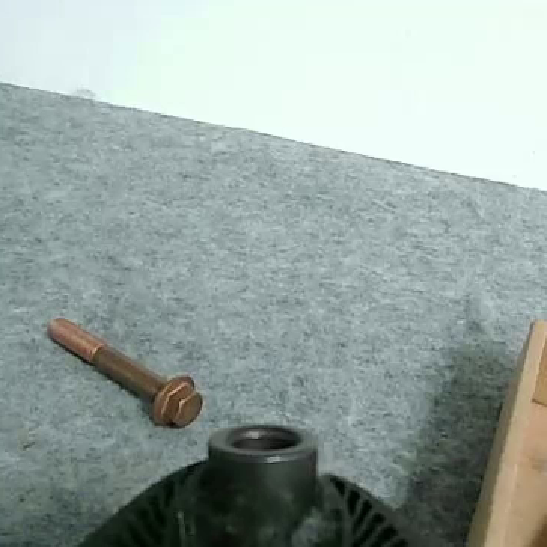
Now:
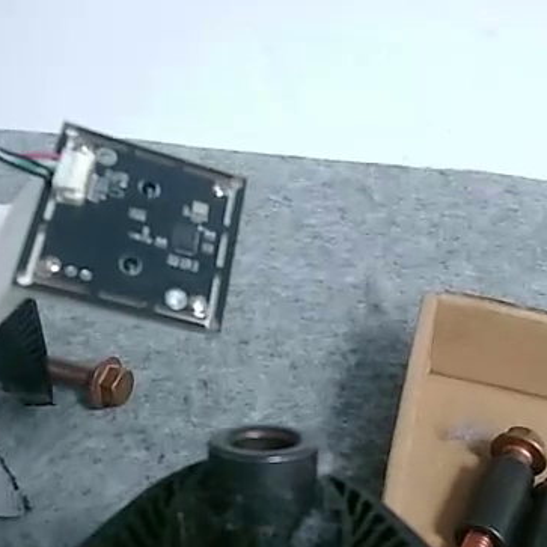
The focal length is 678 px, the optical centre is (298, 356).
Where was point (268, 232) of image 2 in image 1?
[371, 237]
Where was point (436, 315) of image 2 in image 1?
[546, 342]
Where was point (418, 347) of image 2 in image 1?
[526, 373]
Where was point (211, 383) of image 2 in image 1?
[307, 381]
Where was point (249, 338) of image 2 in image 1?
[346, 341]
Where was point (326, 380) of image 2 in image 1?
[420, 393]
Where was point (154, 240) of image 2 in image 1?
moved
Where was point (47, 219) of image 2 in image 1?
moved
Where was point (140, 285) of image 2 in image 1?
moved
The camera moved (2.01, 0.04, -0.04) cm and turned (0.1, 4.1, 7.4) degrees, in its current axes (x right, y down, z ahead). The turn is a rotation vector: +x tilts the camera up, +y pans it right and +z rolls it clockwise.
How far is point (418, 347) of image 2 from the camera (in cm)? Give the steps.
In image 1: (526, 373)
Lens distortion: small
Corrected for the turn = (526, 373) rotated by (-0.1, -4.1, -7.4) degrees = (474, 348)
Parallax in x = 474 - 418 = 56 px
Pixels from centre = 474 - 298 = 176 px
Depth = (focal length * move right - pixels from centre * move ahead) / parallax = (678 * 2.01 - 176 * (-0.04)) / 56 = (1362.78 - (-7.04)) / 56 = 1369.82 / 56 = 24.5 cm
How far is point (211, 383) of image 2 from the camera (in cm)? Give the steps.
In image 1: (307, 381)
Lens distortion: small
Corrected for the turn = (307, 381) rotated by (-0.1, -4.1, -7.4) degrees = (262, 384)
Parallax in x = 262 - 211 = 51 px
Pixels from centre = 262 - 298 = -36 px
Depth = (focal length * move right - pixels from centre * move ahead) / parallax = (678 * 2.01 - (-36) * (-0.04)) / 51 = (1362.78 - 1.44) / 51 = 1361.34 / 51 = 26.7 cm
